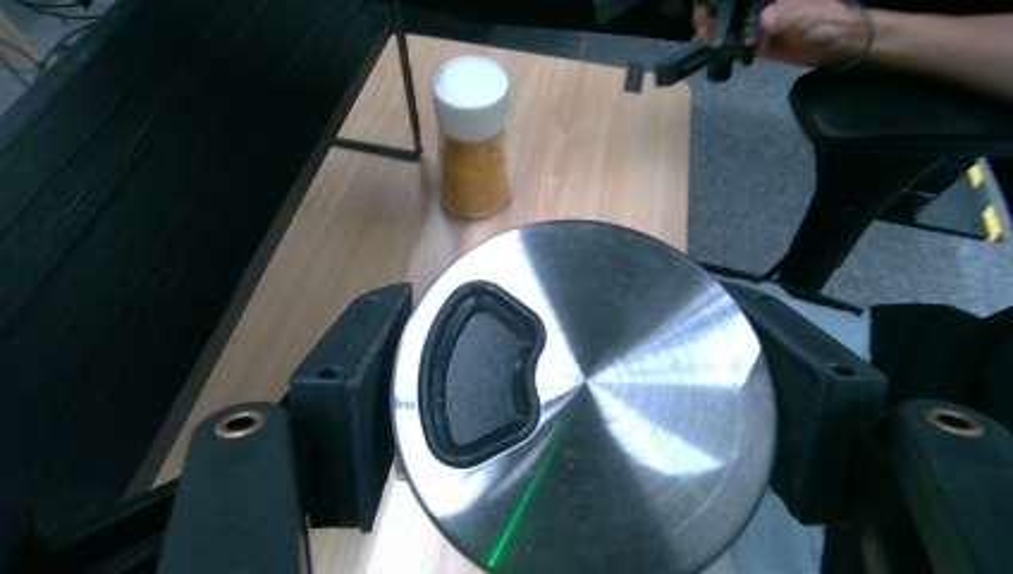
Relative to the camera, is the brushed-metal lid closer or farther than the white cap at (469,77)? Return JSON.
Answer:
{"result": "closer"}
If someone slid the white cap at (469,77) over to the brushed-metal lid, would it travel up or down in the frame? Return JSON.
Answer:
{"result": "down"}
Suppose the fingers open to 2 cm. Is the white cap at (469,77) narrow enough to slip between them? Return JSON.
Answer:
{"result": false}
